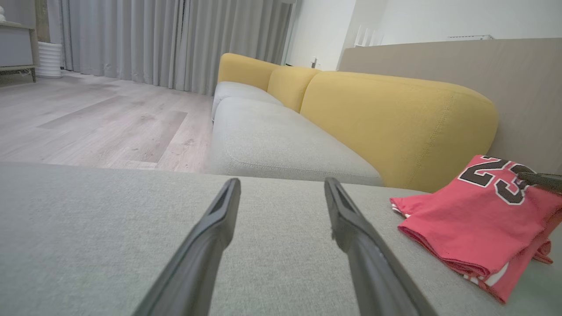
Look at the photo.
the garment at (474, 219) z-depth (m): 0.30
point (412, 214) depth (m): 0.34
the garment at (474, 219) / the yellow backrest at (395, 114) distance (m): 0.56
point (292, 112) vs the yellow backrest at (395, 114) nearer: yellow backrest at (395, 114)
